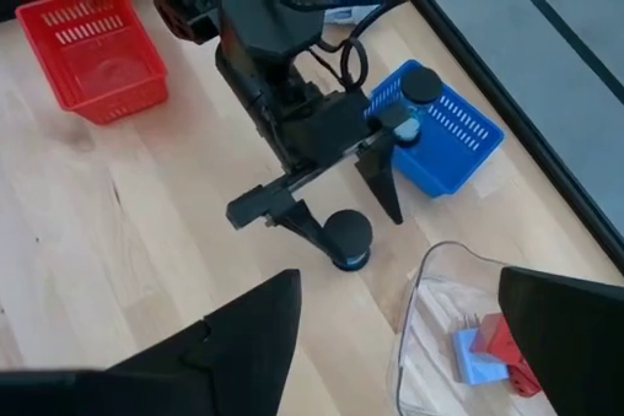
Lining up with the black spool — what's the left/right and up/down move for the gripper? Right 4.5 centimetres, up 4.0 centimetres.
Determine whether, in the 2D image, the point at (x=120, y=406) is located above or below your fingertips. Below.
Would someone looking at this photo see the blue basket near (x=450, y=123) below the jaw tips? No.
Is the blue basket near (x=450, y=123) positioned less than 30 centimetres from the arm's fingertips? No.
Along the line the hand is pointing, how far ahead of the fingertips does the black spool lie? Around 35.8 centimetres.
